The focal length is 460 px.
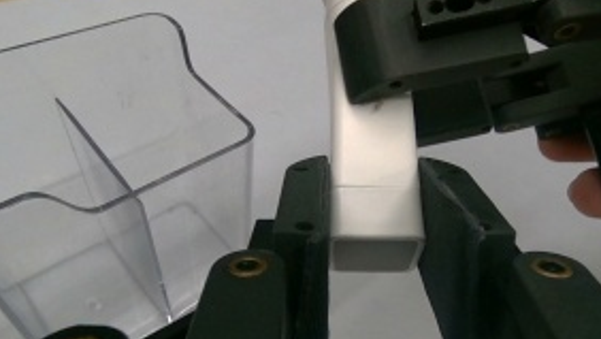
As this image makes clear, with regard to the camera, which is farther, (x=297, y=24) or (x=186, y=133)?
(x=297, y=24)

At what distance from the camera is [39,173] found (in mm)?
180

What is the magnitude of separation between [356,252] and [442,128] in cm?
5.8

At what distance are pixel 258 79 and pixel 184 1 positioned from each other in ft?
0.375

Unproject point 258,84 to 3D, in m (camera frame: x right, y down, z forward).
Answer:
(-0.027, -0.057, 0.319)

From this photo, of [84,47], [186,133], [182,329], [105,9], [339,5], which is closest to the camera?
[182,329]

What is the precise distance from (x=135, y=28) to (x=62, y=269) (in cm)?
8.6

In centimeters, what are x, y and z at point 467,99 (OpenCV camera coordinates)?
(4.9, -2.1, 13.3)

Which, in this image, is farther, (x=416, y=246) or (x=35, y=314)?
(x=35, y=314)

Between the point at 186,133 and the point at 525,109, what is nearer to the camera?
the point at 525,109

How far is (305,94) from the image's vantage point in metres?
0.317

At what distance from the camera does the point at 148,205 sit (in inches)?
5.51

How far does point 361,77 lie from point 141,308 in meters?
0.121

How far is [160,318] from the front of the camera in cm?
18.5

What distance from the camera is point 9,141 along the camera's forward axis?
165 mm

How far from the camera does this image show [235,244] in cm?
18.8

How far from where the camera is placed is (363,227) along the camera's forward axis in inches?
3.55

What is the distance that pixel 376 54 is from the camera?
104 mm

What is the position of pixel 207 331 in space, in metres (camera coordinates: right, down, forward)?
(-0.012, 0.020, 0.058)

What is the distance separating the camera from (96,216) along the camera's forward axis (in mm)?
129

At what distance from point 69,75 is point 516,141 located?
266 mm

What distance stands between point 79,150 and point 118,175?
0.123 ft

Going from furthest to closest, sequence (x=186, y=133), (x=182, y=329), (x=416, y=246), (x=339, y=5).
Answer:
(x=186, y=133), (x=339, y=5), (x=416, y=246), (x=182, y=329)
